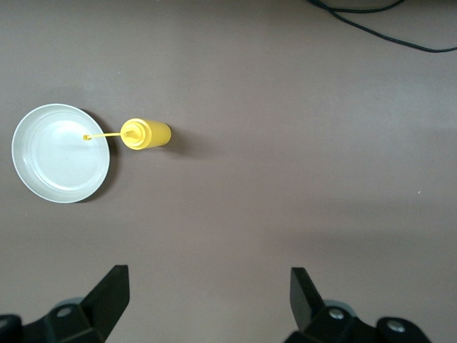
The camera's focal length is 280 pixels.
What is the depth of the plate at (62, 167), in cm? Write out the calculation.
Real span ≈ 19.9 cm
Opposite edges: (24, 117), (96, 189)
Span in the image = √((96 − 24)² + (189 − 117)²) = 102 px
Distance = focal length × real span ÷ span in the image = 280 × 19.9 ÷ 102 = 54.6 cm
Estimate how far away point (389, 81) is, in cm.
53.0
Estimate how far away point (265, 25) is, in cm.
52.6
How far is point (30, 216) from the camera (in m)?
0.59
